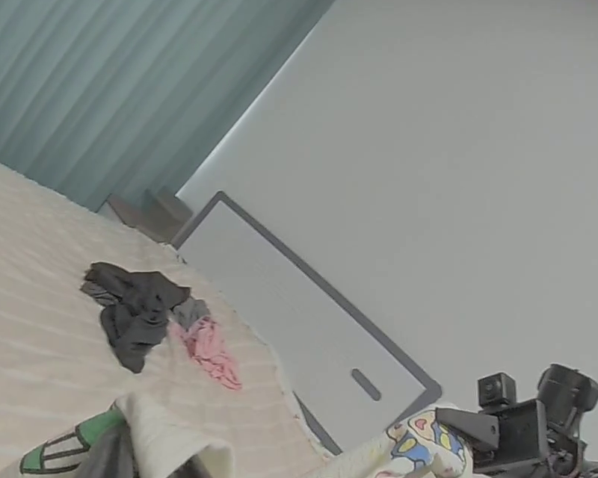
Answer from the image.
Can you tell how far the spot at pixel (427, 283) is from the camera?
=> Its depth is about 1582 mm.
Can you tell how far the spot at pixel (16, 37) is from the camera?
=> Its depth is about 1182 mm.
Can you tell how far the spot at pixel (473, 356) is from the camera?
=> Its depth is about 1415 mm.
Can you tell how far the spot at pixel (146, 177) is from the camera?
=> Its depth is about 2097 mm.
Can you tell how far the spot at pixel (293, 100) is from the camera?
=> Its depth is about 2228 mm.
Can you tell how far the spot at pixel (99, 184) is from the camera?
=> Its depth is about 1886 mm.
